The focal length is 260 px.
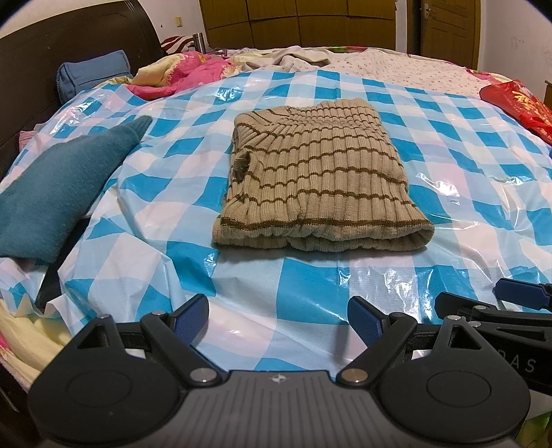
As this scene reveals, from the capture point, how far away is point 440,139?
0.34 m

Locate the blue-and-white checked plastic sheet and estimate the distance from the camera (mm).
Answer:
[283, 283], 194 mm

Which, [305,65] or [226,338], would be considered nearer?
[226,338]

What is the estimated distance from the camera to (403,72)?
2.183ft

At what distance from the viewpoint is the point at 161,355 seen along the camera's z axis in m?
0.07

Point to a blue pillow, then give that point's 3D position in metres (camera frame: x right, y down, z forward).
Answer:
(93, 76), at (-0.693, -0.613, 0.622)

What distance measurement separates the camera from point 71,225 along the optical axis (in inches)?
11.06

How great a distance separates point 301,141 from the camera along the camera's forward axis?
258 millimetres

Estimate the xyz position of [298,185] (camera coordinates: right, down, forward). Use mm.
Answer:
(16, -46, 214)

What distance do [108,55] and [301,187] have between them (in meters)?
1.14

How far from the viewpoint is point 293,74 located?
532mm

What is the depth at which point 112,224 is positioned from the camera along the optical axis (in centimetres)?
22.8

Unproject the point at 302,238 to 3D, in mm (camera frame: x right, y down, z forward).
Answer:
(19, -1, 213)

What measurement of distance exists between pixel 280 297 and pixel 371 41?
236.6 cm

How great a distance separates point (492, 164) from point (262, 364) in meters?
0.44

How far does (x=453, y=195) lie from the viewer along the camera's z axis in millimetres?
250

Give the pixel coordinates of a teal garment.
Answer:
[59,186]

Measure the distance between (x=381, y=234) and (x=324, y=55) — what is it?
83.8 centimetres

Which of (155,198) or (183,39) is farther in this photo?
(183,39)

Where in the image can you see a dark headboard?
[69,45]

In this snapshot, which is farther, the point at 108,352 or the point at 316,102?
the point at 316,102
